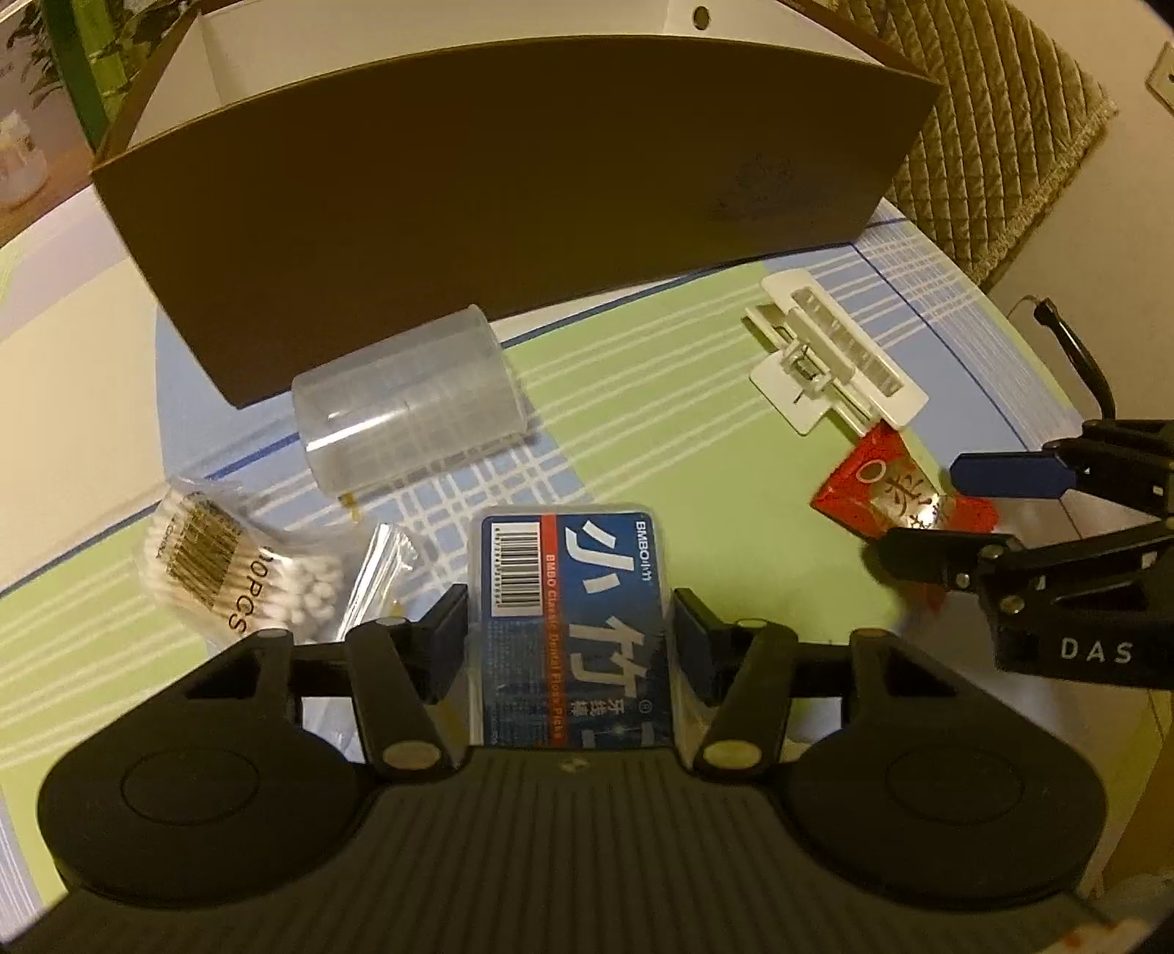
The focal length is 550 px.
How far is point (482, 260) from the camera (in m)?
0.183
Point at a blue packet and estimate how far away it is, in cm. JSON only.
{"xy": [572, 654], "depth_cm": 12.9}
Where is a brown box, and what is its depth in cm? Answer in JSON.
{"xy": [315, 180], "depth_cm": 12.4}
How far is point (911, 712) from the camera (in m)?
0.060
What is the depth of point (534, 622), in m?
0.132
